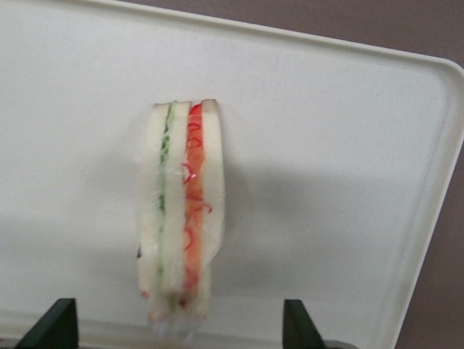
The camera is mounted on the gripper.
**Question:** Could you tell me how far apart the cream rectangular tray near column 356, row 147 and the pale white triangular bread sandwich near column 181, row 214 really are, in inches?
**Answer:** 6 in.

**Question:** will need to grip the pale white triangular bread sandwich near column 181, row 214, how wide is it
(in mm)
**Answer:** 48 mm.

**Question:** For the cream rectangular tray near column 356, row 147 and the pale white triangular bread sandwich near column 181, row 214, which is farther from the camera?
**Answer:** The cream rectangular tray.

